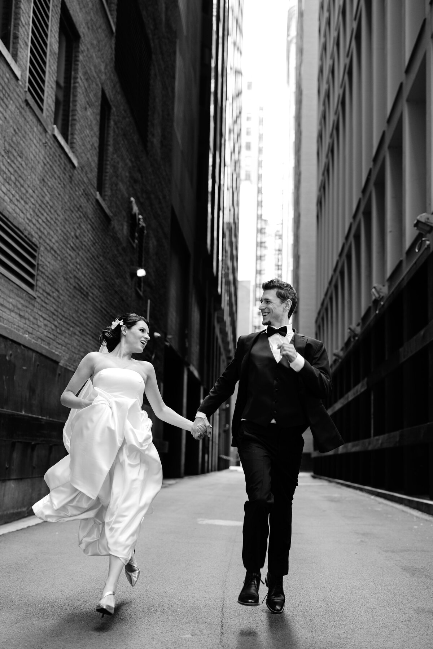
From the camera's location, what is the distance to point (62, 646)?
405cm

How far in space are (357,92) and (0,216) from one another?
73.0 feet

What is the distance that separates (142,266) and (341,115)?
17.3 meters

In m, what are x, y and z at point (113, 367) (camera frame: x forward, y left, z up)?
(5.39, 0.70, -0.29)

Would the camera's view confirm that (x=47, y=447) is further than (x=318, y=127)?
No

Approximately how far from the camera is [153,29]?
2259cm

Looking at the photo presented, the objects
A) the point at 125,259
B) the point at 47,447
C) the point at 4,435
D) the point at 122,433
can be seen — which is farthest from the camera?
the point at 125,259

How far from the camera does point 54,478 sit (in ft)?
17.2

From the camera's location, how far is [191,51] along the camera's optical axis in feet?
113

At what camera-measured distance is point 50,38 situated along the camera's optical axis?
1223 cm

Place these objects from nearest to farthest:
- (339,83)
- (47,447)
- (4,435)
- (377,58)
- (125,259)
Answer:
1. (4,435)
2. (47,447)
3. (125,259)
4. (377,58)
5. (339,83)

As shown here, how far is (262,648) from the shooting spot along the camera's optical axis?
163 inches

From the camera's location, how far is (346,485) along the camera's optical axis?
27500 millimetres

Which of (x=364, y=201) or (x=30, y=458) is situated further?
(x=364, y=201)

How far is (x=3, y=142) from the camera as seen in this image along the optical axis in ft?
32.5

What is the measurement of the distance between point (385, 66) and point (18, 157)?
15872 mm

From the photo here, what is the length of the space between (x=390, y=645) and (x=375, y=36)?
2305 cm

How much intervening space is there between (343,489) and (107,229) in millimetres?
12843

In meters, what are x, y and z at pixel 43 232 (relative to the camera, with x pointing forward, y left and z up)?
(11.85, 2.61, 1.39)

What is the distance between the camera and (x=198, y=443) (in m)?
37.8

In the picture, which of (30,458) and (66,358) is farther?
(66,358)

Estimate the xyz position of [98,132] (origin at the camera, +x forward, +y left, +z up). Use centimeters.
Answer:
(1569, 235, 384)

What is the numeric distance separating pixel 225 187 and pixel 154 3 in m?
35.1
